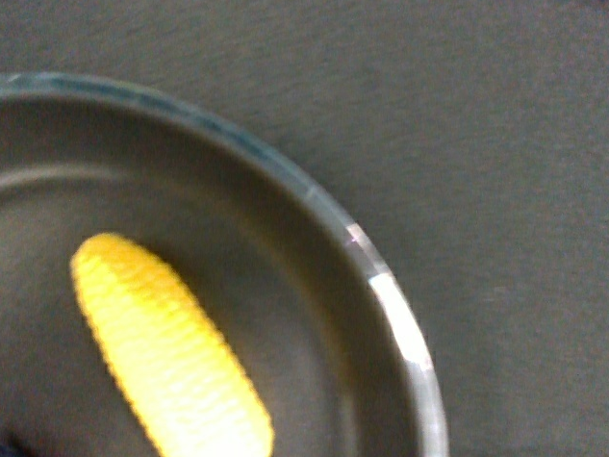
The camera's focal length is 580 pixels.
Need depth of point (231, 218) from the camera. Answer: 200 mm
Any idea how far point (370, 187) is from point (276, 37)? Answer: 63 mm
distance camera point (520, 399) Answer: 210 mm
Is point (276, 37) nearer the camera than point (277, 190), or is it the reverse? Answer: point (277, 190)
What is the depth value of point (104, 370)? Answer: 210 mm
